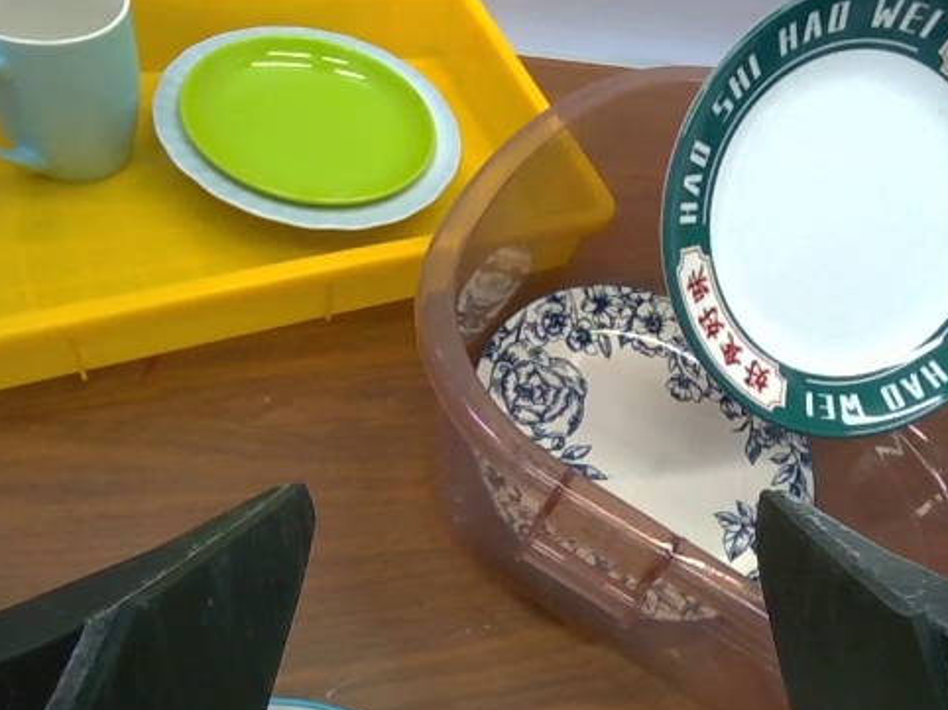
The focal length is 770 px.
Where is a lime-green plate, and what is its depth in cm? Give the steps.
Location: (305, 118)
Edge pixels: (182, 92), (434, 148)
Size in the image = sqrt((434 - 182)^2 + (148 - 92)^2) = 258 px
True size: about 14.9 cm
Distance from the camera = focal length * true size / size in the image = 770 * 14.9 / 258 = 44.5 cm
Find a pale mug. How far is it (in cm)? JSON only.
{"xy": [34, 8], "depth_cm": 39.4}
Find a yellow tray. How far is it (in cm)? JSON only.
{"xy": [59, 280], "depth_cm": 40.4}
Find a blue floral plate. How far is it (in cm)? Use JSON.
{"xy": [592, 368], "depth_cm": 46.7}
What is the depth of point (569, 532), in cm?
25.7
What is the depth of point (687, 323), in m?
0.327
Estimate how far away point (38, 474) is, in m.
0.353
